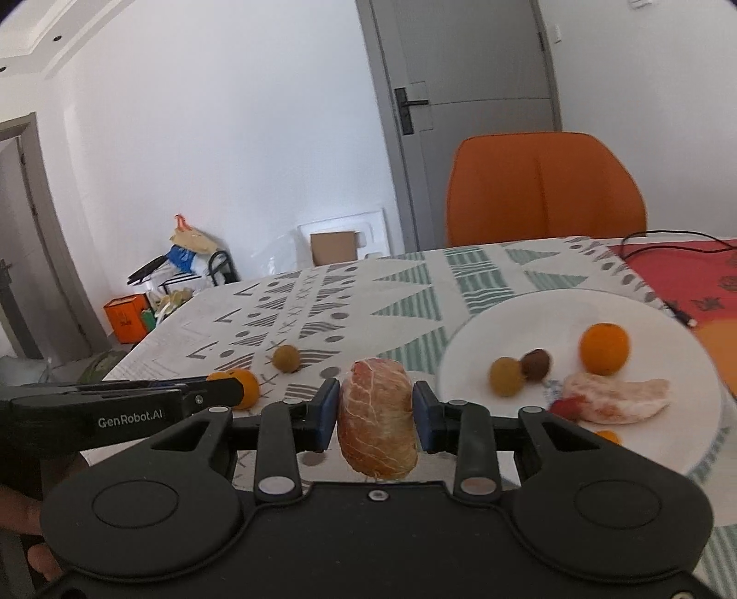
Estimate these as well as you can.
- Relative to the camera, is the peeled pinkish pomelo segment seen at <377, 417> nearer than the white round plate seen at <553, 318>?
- yes
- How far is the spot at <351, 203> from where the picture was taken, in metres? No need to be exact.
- approx. 1.68 metres
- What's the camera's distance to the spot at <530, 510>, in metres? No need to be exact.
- approx. 0.05 metres
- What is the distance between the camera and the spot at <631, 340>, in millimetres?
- approx. 221 millimetres
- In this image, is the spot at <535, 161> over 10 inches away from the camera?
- yes
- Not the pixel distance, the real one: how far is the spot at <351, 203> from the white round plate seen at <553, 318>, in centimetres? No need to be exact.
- approx. 154 centimetres
